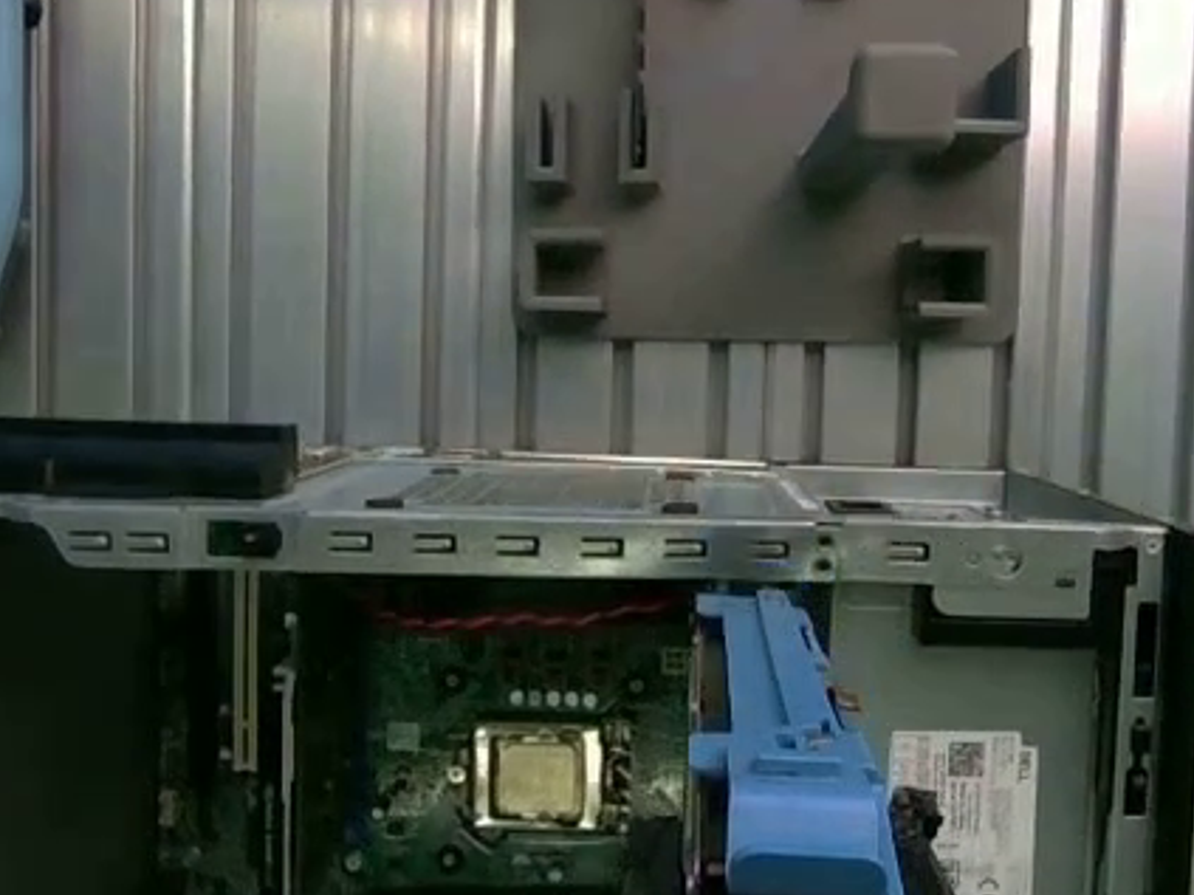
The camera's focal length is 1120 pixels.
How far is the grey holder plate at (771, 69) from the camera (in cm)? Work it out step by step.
Physical span ≈ 19.7 cm
Endpoints: (517, 69), (1026, 69)
Span in the image = 1026 − 517 = 509 px
Depth = focal length × physical span ÷ span in the image = 1120 × 19.7 ÷ 509 = 43.3 cm
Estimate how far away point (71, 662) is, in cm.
36.6
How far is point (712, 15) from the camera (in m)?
0.446
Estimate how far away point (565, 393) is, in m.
0.461
